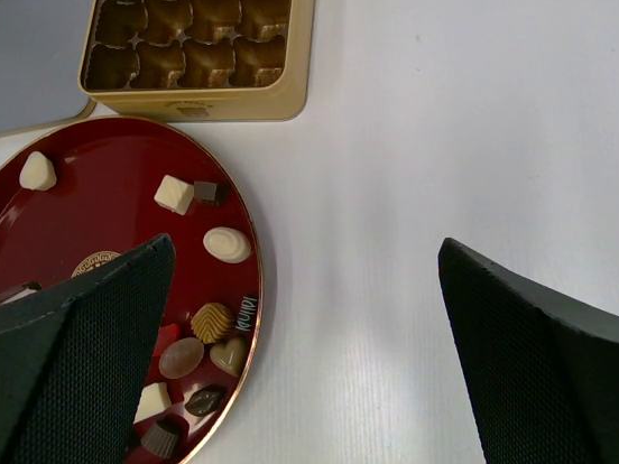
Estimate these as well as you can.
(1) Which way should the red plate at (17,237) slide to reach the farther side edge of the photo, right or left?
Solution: right
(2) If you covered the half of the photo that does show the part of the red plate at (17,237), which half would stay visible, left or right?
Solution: right
